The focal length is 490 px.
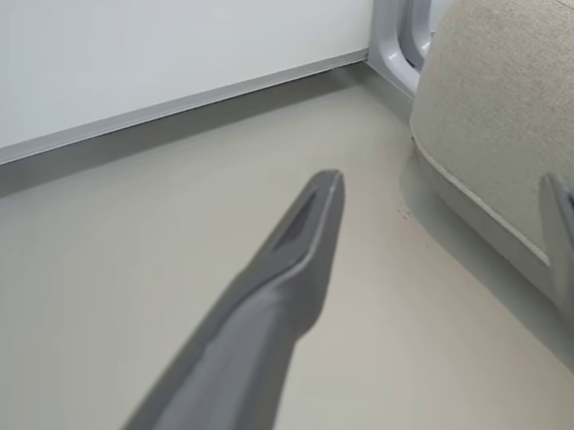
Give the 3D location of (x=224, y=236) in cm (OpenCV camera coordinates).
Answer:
(-6.7, 2.3, 60.5)

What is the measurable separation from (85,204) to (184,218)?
0.111 meters

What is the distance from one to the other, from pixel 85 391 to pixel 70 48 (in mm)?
325

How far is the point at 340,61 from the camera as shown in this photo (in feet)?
2.412

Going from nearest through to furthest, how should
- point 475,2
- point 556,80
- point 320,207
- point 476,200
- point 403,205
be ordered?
point 320,207, point 556,80, point 475,2, point 476,200, point 403,205

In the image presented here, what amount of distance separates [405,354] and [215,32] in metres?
0.425

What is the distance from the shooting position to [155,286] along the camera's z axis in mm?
564

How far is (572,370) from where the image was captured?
1.571 ft

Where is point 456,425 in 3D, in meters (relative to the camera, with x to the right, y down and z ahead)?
(0.156, 0.198, 0.456)

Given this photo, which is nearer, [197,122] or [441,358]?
[441,358]

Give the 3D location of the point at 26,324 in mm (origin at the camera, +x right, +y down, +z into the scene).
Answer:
(-235, 99, 543)

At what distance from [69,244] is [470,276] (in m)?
0.440

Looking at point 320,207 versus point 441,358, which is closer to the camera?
point 320,207

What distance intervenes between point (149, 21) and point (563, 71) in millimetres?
432

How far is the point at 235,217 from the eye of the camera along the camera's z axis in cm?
62.2

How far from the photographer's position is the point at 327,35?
0.691 m

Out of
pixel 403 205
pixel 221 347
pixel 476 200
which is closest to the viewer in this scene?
pixel 221 347

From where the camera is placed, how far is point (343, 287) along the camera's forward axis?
21.82 inches

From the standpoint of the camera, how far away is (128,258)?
58.7 centimetres

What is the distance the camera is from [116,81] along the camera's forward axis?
1.951 feet

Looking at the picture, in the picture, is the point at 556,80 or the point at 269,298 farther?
the point at 556,80

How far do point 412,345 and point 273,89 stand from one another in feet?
1.492

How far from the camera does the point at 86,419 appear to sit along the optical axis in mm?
483
